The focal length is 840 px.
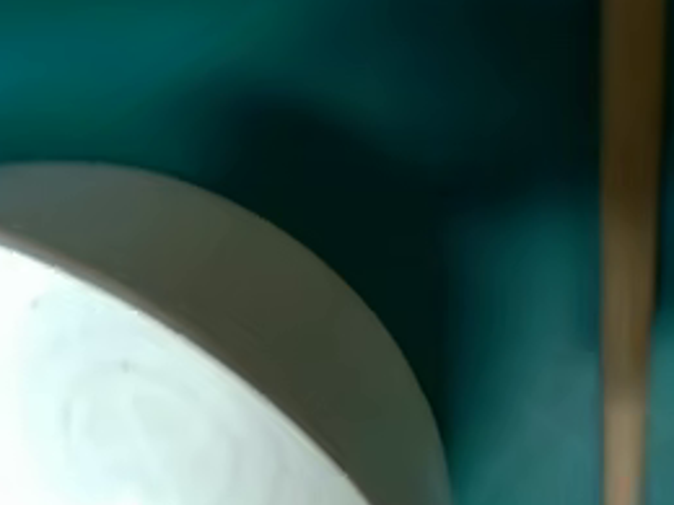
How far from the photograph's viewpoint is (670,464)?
12.0cm

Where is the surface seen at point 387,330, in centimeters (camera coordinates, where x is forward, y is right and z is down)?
(12.3, 0.8, 1.1)

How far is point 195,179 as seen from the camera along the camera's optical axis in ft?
0.404

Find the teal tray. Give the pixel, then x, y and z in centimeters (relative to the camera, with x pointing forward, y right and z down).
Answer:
(374, 123), at (11.3, 0.5, -1.7)

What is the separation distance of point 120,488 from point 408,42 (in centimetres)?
8.8

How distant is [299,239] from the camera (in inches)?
4.80

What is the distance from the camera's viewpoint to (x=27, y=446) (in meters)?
0.144

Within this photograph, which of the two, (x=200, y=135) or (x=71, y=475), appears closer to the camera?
(x=200, y=135)

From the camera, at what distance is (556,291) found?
11.5 centimetres

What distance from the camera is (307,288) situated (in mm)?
109

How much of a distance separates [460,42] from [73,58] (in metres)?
0.054

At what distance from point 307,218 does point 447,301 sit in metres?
0.023

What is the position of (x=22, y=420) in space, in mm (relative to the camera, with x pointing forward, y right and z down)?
(143, -51, 28)

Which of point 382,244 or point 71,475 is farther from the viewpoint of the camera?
point 71,475

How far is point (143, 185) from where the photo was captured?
116 mm

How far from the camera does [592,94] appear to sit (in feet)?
0.343
